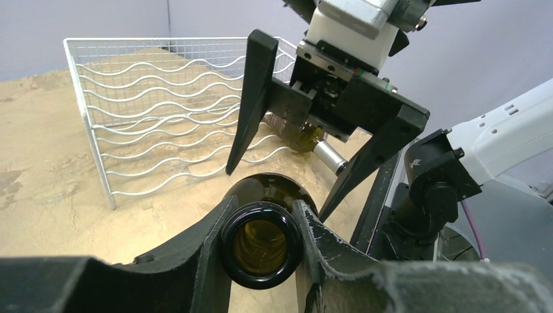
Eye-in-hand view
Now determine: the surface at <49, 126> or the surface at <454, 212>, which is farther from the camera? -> The surface at <49, 126>
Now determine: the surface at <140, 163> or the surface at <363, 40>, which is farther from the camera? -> The surface at <140, 163>
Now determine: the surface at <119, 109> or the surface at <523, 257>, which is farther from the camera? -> The surface at <119, 109>
